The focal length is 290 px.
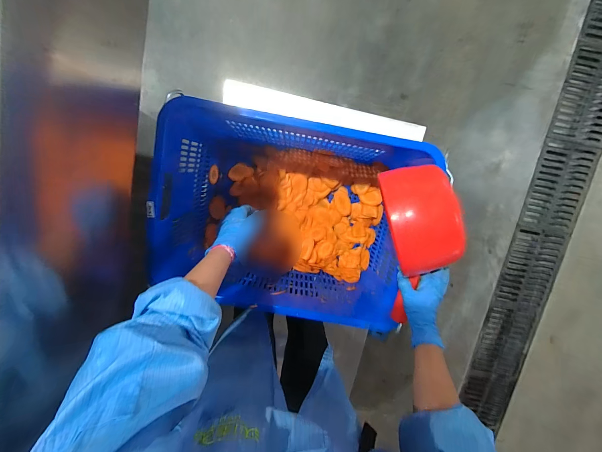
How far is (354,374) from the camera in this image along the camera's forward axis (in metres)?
1.288

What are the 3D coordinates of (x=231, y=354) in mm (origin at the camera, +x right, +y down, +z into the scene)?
(-155, 286, 637)

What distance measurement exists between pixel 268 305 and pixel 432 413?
1.214ft

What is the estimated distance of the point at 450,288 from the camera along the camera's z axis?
214.2cm

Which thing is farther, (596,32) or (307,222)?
(596,32)

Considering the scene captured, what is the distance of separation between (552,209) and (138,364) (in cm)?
258.3

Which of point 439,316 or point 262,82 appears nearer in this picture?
point 262,82

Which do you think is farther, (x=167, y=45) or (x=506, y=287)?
(x=506, y=287)

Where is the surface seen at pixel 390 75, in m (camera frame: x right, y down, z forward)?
(0.559, -0.947, 1.791)

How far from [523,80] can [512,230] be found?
0.994m

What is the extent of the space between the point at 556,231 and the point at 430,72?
1.432 metres

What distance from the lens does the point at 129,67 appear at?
0.392 metres

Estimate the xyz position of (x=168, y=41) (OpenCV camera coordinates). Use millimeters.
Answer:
(-846, -1180, 1820)

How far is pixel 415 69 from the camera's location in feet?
6.163

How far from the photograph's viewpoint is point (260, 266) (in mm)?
852

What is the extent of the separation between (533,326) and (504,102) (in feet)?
5.423

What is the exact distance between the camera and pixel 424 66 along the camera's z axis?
5.968 ft

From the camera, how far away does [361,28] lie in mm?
1855

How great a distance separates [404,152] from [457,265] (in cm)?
165.1

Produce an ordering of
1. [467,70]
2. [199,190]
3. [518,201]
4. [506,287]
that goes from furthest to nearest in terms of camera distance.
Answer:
[506,287]
[518,201]
[467,70]
[199,190]

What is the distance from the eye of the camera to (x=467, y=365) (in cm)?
217.5

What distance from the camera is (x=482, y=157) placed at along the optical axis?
74.28 inches

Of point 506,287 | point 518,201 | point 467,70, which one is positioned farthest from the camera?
point 506,287
